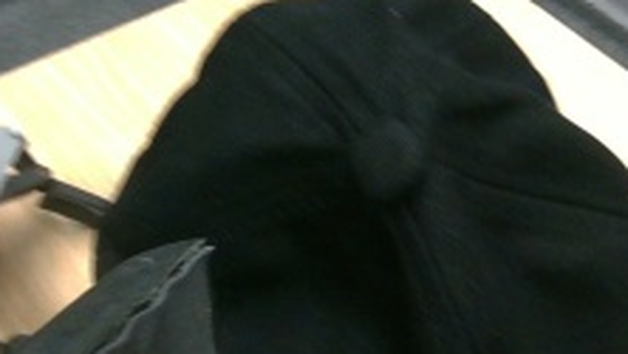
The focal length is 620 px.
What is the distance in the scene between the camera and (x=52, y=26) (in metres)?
1.52

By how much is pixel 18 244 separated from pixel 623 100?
0.46 metres

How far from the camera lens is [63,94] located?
1.670ft

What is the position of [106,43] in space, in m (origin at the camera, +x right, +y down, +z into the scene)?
(-0.164, -0.106, 0.542)

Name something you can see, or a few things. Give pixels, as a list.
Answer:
- cap (394, 284)

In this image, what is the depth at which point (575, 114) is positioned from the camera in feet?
1.55

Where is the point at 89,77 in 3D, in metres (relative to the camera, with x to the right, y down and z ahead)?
(-0.169, -0.075, 0.518)

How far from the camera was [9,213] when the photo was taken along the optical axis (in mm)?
439

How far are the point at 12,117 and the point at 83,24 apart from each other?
3.650ft

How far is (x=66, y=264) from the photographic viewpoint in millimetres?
414

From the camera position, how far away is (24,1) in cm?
157.5

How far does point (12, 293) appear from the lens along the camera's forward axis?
40.3 cm

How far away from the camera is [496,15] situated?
21.62 inches
